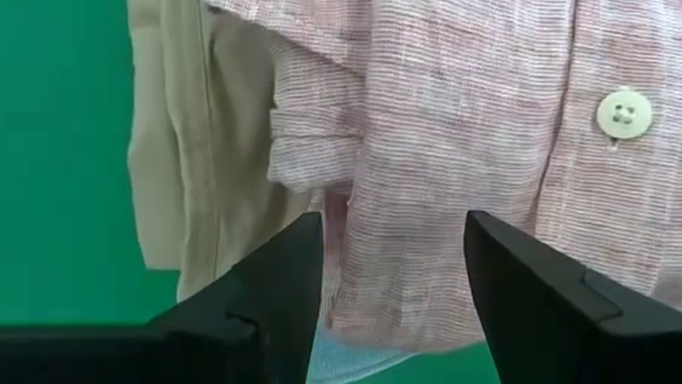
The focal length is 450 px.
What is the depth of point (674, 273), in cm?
13.6
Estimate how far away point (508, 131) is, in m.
0.13
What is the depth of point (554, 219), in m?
0.13
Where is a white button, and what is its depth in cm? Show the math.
Pixel: (624, 113)
Endpoints: (597, 114), (651, 114)
Apparent span = 651 - 597 = 54 px
Real span ≈ 1.5 cm
Distance from the camera = focal length · real span / apparent span = 450 · 1.5 / 54 = 12.5 cm
